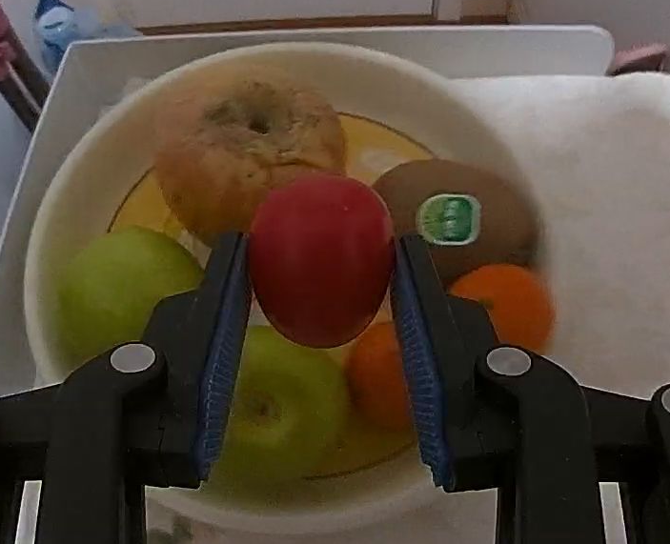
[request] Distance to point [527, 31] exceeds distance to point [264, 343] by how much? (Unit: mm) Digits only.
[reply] 71
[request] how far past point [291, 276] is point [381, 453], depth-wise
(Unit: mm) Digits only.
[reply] 93
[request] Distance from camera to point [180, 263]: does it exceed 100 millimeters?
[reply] yes
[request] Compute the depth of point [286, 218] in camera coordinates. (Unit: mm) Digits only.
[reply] 111
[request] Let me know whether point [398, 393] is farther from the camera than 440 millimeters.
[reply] no
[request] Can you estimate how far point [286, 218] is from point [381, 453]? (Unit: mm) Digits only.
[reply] 121
